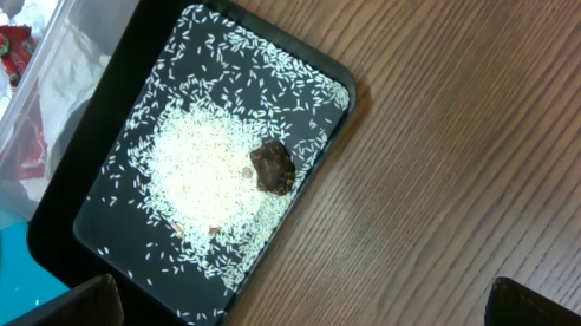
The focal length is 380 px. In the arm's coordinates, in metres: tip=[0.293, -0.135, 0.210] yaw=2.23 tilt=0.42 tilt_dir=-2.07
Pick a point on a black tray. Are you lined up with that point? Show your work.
Black tray: pixel (93, 235)
Spot straight below the gripper: (351, 187)
Error right in the image ≈ -0.239 m
Error up in the image ≈ -0.052 m
Image right, in the arm's axes = (cos(yaw), sin(yaw)) = (cos(2.23), sin(2.23)) = (-0.612, 0.790)
Image up, in the arm's axes = (-sin(yaw), cos(yaw)) = (-0.790, -0.612)
Move = error right × image right + error up × image up = -0.239 × (-0.612, 0.790) + (-0.052) × (-0.790, -0.612) = (0.187, -0.157) m
Goal = tip + move = (0.293, -0.135) + (0.187, -0.157) = (0.480, -0.292) m
Length of the move = √(0.187² + (-0.157)²) = 0.244 m
Lined up (within 0.02 m)? 0.244 ≥ 0.02, so no
